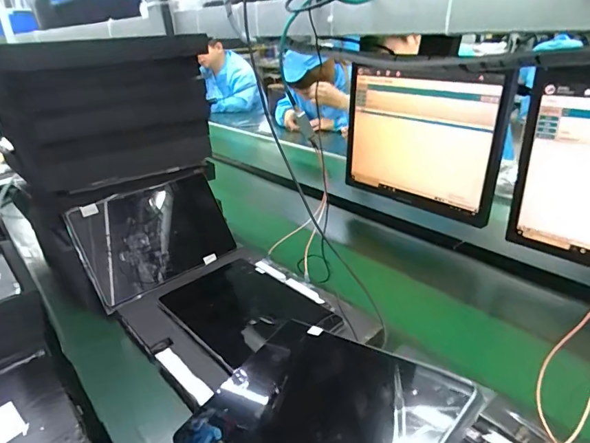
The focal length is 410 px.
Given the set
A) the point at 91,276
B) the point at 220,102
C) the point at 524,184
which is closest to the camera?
the point at 91,276

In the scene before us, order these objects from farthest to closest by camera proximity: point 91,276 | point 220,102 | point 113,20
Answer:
1. point 220,102
2. point 113,20
3. point 91,276

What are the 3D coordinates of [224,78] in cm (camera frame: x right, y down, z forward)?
(-46.7, -95.0, 271.7)

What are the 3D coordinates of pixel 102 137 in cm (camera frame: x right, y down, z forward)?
(-30.7, -13.4, 65.2)

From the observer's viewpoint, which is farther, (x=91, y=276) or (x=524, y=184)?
(x=524, y=184)

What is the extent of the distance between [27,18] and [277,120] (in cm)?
140.6

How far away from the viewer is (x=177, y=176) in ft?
2.601

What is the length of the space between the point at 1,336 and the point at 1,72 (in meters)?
0.423

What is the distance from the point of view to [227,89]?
9.016 ft

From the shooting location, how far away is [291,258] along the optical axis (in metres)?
0.768

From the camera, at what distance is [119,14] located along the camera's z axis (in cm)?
109.5

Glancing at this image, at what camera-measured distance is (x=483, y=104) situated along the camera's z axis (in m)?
0.765

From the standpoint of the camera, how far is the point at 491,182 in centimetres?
79.5

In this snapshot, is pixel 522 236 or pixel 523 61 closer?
pixel 523 61

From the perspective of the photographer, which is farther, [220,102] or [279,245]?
[220,102]

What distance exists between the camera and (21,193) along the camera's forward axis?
80.8cm

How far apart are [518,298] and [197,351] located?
24.44 inches

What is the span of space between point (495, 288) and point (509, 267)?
57 mm

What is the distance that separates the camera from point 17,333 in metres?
0.696

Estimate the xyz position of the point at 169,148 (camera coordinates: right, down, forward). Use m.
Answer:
(-0.224, -0.129, 0.732)

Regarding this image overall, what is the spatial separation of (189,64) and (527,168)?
2.062ft

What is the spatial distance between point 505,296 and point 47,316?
2.795ft

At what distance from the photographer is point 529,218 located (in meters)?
0.759
